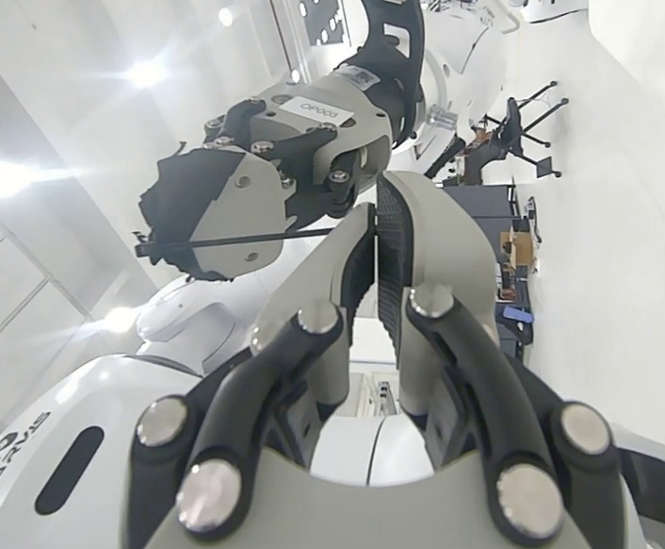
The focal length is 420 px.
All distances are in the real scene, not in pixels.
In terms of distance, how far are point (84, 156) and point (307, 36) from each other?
388.1cm

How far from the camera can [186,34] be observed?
15.524ft

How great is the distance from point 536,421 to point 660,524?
2.022 ft

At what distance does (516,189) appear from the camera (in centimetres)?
446.8

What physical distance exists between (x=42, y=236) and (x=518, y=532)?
4808 mm

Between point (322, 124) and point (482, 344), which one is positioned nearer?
point (482, 344)

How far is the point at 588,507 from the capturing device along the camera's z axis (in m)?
0.064

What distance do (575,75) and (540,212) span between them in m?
1.517

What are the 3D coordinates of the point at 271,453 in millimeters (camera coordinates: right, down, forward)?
(-9, 27, 73)

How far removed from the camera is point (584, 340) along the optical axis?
276.8 cm

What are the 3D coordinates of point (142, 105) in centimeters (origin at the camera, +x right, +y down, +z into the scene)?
(-203.3, -186.1, 448.0)

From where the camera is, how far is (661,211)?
5.350 feet

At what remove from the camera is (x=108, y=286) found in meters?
4.771

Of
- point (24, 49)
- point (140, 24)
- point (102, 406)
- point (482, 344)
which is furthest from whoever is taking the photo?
point (140, 24)

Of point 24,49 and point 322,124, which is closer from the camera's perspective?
point 322,124

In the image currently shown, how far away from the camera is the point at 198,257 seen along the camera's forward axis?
0.172m

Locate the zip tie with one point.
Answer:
(224, 243)

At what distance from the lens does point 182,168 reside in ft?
0.511
